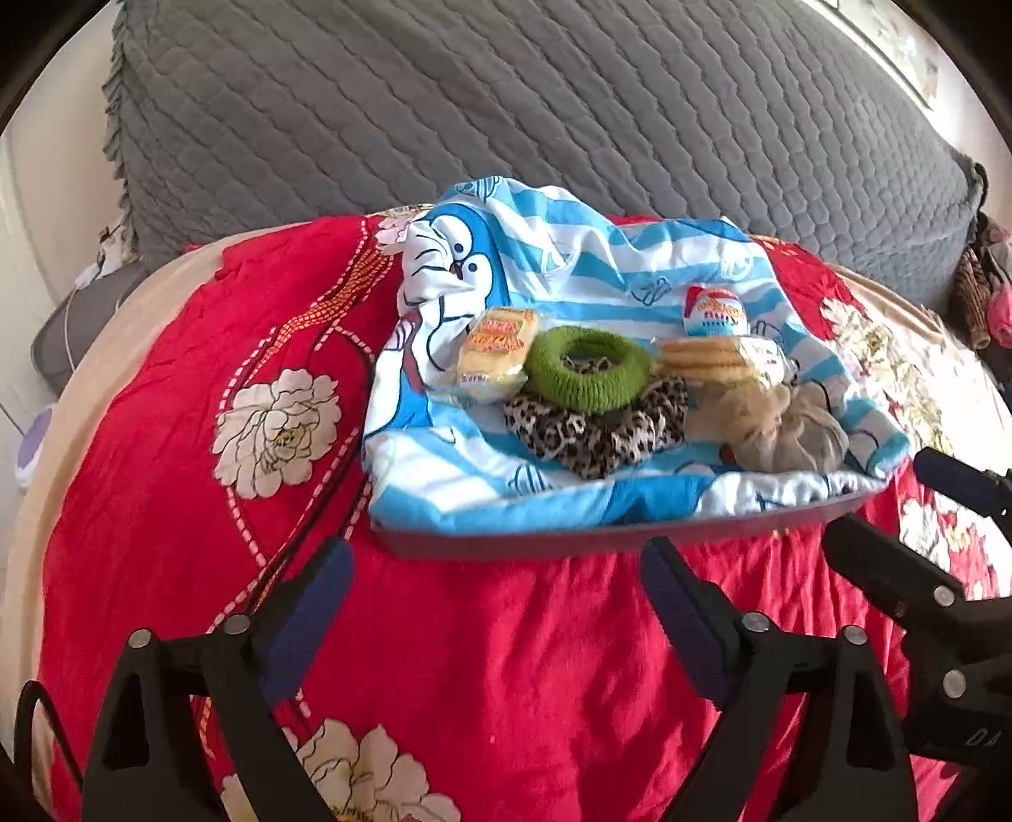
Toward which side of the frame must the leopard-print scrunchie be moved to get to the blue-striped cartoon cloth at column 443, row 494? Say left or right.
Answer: Left
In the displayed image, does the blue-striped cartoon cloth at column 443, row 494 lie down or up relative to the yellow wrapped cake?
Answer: Down
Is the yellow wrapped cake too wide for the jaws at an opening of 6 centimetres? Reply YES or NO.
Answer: NO
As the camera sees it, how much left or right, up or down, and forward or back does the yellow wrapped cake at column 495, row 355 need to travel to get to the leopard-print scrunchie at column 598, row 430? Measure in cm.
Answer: 5.2 centimetres to the right, 4.0 centimetres down, 1.1 centimetres back
